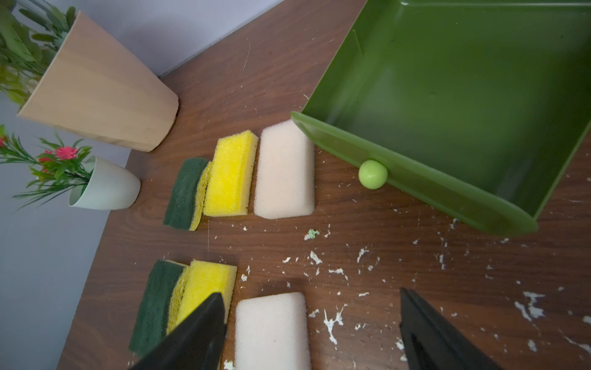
1. Left or right of the claw is the pale cream sponge at pixel (271, 320)?
left
2. Would the jaws have to travel up or down in the wrist-cam image to be aimed directly at the pale cream sponge at pixel (271, 320)?
down
3. Would a 90 mm advance of the TCP along its approach vector fall short of the pale cream sponge at pixel (271, 320)?
No.
